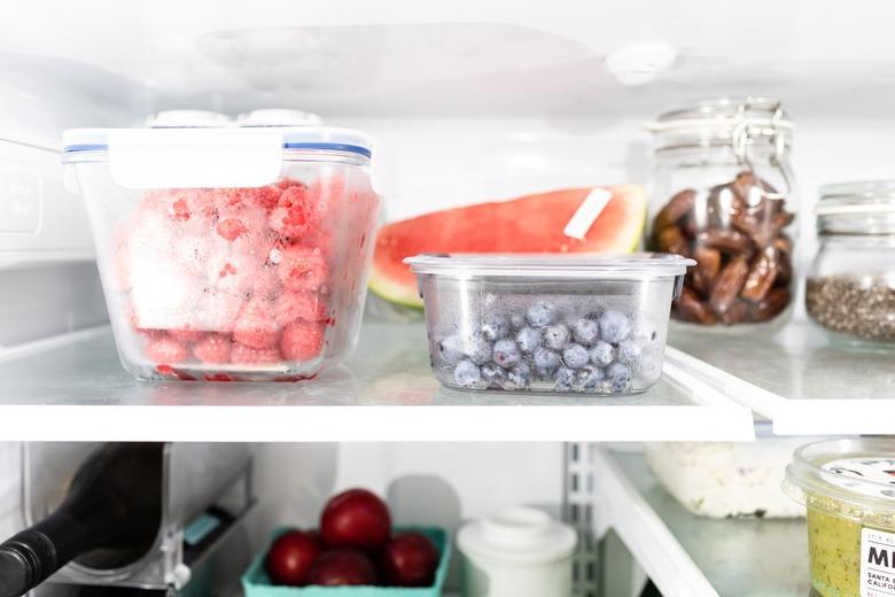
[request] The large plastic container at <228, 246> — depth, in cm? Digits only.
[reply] 65.5
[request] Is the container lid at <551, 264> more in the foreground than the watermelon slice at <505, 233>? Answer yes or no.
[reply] yes
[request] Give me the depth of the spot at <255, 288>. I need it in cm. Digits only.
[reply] 65.6
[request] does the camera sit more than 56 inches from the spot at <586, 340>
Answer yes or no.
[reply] no
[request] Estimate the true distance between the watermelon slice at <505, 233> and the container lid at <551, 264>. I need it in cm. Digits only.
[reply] 24.1
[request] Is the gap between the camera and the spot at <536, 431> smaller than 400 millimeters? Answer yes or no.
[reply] no
